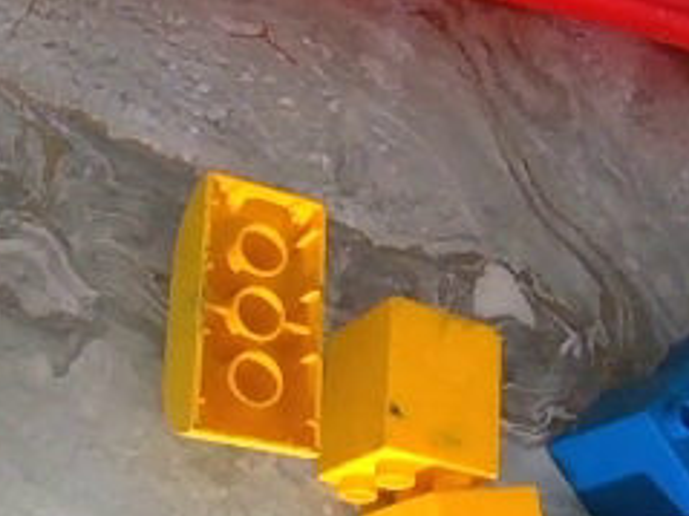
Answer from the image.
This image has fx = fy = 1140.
To approach the yellow brick at <243, 335> from the side away from the blue brick at <667, 445>, do I come in from the left or right, in the camera view?

left

Looking at a transparency of this image from the side where it reads correctly, is the blue brick at <667, 445> to the left or right?

right

